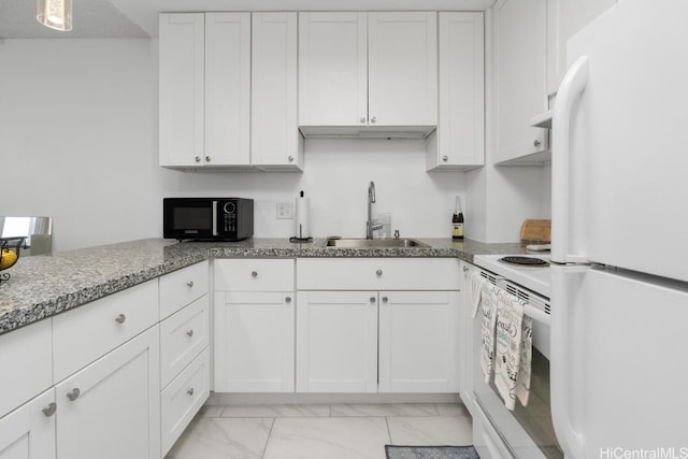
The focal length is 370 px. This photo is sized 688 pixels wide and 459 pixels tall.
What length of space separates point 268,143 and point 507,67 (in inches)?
55.6

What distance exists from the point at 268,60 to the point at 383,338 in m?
1.76

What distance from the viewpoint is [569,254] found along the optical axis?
2.10 ft

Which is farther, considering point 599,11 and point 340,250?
point 340,250

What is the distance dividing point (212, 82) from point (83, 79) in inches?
45.5

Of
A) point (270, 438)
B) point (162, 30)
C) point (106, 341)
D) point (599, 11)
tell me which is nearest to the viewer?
point (106, 341)

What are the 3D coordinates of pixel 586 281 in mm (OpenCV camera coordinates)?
(401, 85, 616)

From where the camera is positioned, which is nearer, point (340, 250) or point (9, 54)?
point (340, 250)

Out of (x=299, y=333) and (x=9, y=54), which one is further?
(x=9, y=54)

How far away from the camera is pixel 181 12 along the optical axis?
7.45 feet

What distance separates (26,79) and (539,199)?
3602 mm

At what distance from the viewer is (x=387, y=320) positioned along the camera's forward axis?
1.99m

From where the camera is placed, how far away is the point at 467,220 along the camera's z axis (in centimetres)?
257

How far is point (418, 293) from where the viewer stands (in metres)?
1.98

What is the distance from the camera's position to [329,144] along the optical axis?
2.57m

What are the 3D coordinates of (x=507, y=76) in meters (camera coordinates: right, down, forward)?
(0.87, -0.81, 1.99)

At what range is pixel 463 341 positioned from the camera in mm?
1939

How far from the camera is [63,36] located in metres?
2.64

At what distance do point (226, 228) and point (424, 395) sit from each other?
1470 mm

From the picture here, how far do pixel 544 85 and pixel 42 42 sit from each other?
3.28 meters

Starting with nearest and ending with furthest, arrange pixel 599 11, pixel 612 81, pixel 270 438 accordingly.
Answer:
1. pixel 612 81
2. pixel 599 11
3. pixel 270 438

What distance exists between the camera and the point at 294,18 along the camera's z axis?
225cm

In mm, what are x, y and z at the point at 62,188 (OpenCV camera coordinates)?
(-2035, -296, 2699)
